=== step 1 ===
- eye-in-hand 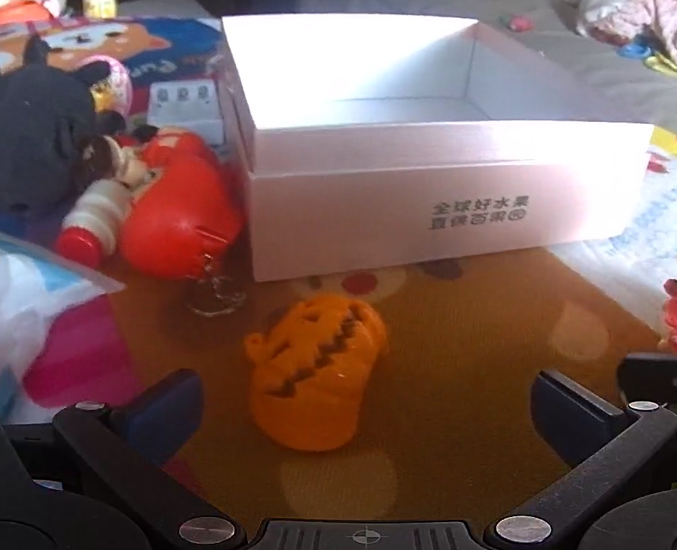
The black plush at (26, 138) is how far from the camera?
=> Looks like 22 cm.
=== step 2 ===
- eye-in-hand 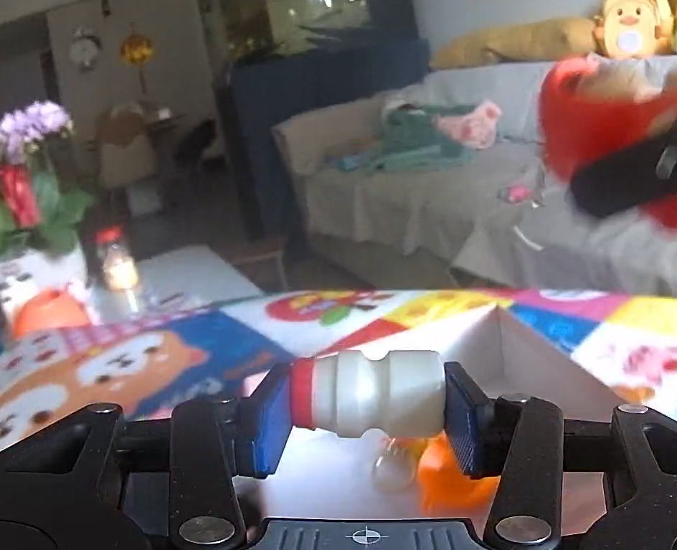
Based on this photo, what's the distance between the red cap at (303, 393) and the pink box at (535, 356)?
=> They're about 25 cm apart.
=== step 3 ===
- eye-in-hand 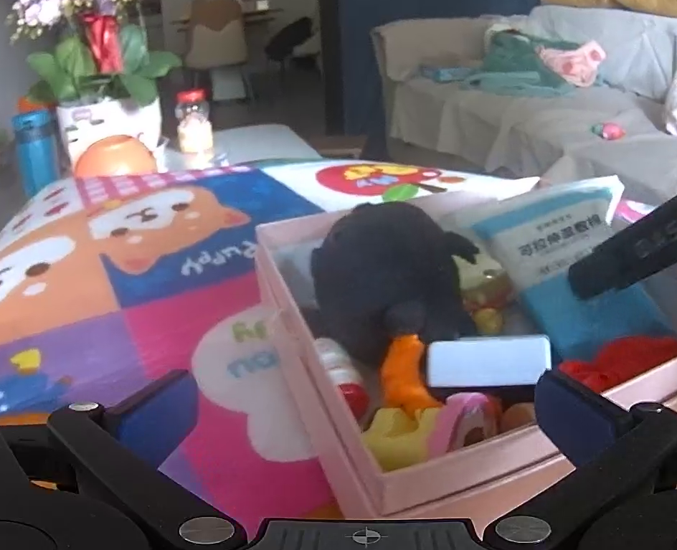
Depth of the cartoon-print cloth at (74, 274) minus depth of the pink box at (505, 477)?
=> The cartoon-print cloth at (74, 274) is 22 cm farther back.
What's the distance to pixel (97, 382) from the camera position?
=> 28 cm, roughly.
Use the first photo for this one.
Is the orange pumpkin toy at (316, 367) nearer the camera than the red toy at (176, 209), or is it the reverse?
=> Going with the orange pumpkin toy.
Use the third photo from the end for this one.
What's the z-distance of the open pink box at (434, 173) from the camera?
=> Its depth is about 20 cm.
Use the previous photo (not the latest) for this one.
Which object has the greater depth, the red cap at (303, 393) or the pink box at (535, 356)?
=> The pink box.
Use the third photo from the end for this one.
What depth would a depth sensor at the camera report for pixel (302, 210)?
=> Looks like 20 cm.
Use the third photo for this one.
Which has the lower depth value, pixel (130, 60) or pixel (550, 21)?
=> Pixel (130, 60) is nearer the lens.
